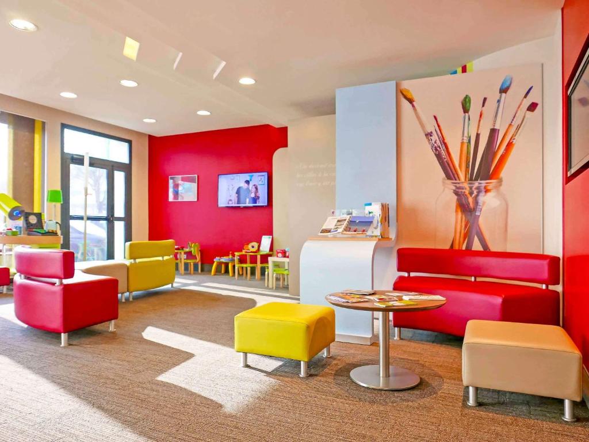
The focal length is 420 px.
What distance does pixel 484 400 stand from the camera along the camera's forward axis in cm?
257

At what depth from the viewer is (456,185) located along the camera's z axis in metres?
4.57

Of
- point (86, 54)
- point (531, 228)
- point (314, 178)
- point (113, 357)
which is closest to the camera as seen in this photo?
point (113, 357)

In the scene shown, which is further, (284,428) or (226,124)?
(226,124)

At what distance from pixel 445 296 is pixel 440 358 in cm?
57

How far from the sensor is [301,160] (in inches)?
253

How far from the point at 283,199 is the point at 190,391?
572 cm

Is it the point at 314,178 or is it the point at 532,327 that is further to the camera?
the point at 314,178

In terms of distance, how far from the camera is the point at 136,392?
265 cm

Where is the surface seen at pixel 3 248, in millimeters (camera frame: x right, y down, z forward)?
(-4635, 435, 6641)

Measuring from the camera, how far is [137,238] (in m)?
9.48

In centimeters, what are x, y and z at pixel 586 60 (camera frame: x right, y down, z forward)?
(179, -98, 256)

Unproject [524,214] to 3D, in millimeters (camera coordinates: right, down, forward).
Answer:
(2361, -62, 4277)

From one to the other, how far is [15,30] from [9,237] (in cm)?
221

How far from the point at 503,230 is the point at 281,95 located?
347 centimetres

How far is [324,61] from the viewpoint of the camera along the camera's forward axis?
15.7 feet

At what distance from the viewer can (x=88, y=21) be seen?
4.11m

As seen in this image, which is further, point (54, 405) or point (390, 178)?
point (390, 178)

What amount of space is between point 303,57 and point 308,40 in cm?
43

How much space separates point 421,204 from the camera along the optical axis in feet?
15.5

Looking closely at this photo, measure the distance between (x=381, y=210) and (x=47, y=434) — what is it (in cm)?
347

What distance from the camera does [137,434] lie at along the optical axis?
2.11 metres

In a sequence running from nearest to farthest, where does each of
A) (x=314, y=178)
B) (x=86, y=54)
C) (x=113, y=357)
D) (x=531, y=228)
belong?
(x=113, y=357), (x=531, y=228), (x=86, y=54), (x=314, y=178)
